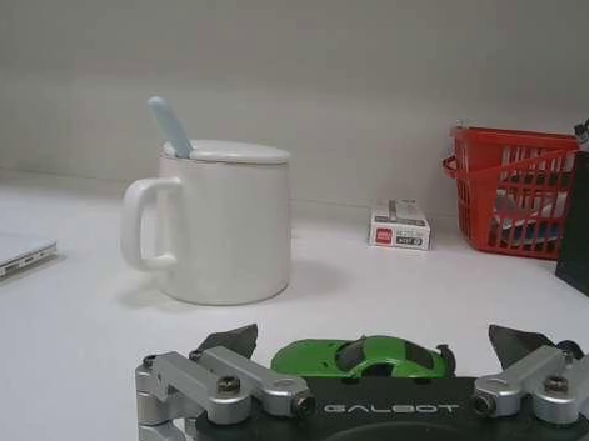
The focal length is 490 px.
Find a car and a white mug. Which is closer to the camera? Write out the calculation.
Car: at (364, 357), depth ≈ 20.7 cm
White mug: at (221, 224), depth ≈ 29.2 cm
Compare the depths: 20.7 < 29.2
Closer: car
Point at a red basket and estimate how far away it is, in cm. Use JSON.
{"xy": [519, 200], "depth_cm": 45.1}
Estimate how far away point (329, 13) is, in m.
0.60
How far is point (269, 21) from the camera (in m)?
0.62
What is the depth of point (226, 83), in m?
0.64
